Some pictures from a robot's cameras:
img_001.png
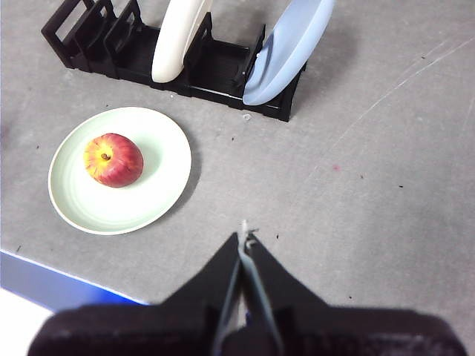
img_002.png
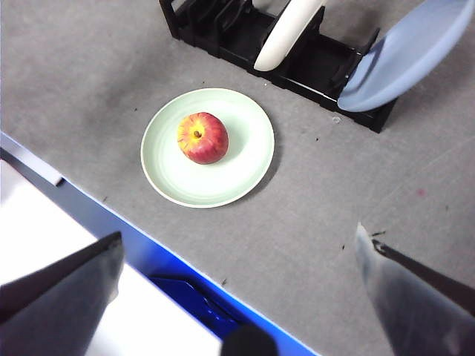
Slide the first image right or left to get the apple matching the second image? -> right
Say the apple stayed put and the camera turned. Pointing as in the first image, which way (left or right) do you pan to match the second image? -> left
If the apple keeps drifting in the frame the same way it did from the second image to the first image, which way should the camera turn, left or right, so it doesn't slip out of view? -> left
